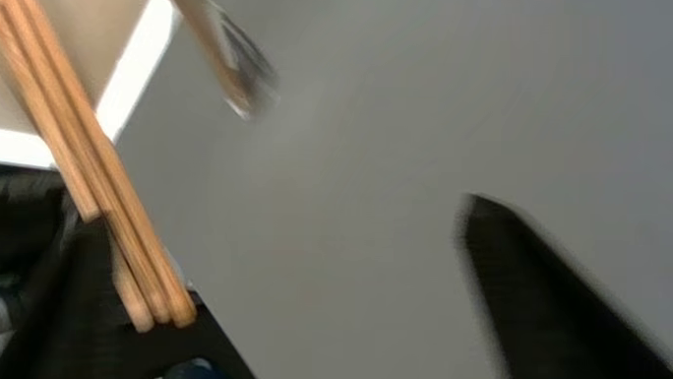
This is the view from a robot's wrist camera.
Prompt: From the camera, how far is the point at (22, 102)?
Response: 224 mm.

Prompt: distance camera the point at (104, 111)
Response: 235 mm.

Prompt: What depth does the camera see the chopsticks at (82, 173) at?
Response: 226 mm.

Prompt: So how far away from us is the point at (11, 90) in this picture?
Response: 225 mm.

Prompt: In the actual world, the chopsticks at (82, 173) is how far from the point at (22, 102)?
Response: 34 mm.

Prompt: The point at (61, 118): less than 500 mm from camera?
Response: Yes.

